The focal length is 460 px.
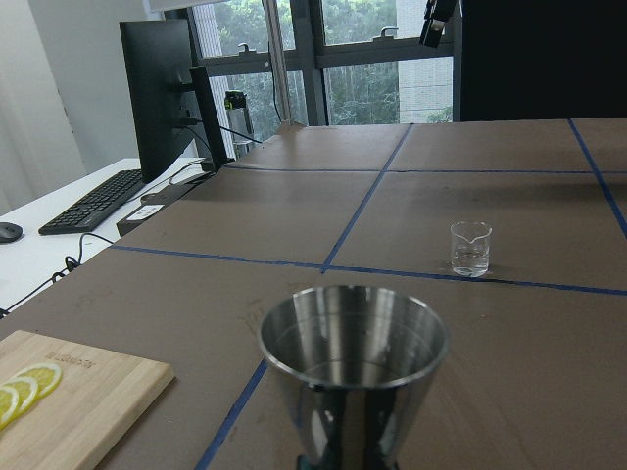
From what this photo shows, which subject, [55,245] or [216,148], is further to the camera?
[216,148]

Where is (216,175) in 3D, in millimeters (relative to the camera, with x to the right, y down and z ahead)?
(-232, -147, 1078)

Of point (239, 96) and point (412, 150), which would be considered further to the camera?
point (239, 96)

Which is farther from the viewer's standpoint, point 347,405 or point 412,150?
point 412,150

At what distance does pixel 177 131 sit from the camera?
1.131 meters

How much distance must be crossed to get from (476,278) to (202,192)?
0.624 meters

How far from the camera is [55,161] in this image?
2281mm

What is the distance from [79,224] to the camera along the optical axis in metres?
1.127

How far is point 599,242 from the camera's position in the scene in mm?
620

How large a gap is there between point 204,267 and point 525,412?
1.536 ft

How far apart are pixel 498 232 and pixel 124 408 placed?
21.44 inches

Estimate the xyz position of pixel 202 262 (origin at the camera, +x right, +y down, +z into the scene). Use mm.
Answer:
(-172, 39, 700)

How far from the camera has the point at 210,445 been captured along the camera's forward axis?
0.399 m

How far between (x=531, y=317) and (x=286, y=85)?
1.058 m

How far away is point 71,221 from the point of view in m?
1.152

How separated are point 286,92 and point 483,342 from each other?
106.9cm

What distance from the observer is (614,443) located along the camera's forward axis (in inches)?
13.96

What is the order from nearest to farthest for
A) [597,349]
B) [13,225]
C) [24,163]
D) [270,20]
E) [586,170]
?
[597,349] < [586,170] < [13,225] < [270,20] < [24,163]

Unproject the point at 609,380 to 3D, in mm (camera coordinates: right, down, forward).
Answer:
(268, 129, 410)

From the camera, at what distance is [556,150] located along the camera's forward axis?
0.965 metres

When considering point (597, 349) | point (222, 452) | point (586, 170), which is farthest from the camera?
point (586, 170)

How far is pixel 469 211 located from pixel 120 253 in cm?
58.4

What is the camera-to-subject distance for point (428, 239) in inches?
27.00
